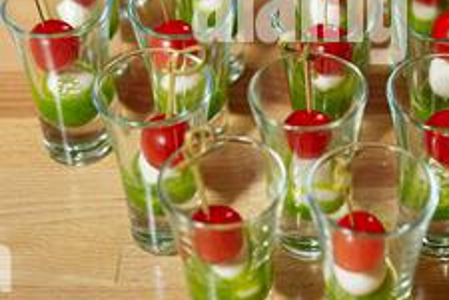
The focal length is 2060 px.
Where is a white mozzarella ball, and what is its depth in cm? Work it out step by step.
Pixel: (360, 279)
Opposite edges: (338, 281), (384, 279)
Size in pixels = sqrt((384 - 338)^2 + (281 - 279)^2) = 46 px
True size: about 1.8 cm
Depth = focal length * true size / size in pixels = 2060 * 1.8 / 46 = 80.6 cm
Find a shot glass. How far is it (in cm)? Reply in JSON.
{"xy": [372, 247], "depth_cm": 77.4}
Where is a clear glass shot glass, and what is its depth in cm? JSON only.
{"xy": [228, 241], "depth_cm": 77.9}
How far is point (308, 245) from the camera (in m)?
0.85
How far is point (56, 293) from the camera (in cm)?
83.5
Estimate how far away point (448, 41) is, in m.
0.87
